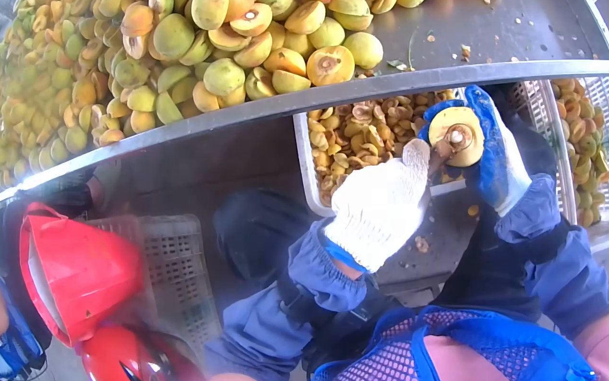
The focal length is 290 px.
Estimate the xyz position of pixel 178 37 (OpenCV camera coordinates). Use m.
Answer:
(-0.181, -0.200, 0.336)

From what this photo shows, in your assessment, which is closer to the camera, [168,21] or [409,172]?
[409,172]

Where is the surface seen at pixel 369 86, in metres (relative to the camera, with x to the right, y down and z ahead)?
(0.081, -0.132, 0.350)

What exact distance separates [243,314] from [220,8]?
0.355 m

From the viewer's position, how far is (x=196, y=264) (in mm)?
826

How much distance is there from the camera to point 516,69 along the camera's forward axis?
30.3 cm

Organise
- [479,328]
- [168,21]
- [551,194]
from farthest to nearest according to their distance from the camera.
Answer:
[168,21]
[479,328]
[551,194]

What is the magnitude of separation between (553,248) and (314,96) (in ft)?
1.128

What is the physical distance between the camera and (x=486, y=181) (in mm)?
260

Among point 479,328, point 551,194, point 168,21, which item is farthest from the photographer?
point 168,21

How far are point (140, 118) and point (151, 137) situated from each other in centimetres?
4.6

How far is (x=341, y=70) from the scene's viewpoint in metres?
0.374

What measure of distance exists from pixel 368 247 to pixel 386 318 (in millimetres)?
165

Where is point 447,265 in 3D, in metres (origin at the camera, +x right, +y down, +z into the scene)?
(0.382, 0.213, 0.719)

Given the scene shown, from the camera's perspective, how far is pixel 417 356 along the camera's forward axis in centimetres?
20.5

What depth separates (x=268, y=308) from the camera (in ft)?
0.948

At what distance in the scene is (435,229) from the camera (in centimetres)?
71.4

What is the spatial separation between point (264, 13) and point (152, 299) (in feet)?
2.113

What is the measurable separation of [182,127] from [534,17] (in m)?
0.643

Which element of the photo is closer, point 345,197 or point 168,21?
point 345,197

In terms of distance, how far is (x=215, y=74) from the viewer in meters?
0.359

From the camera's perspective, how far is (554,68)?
0.291 m
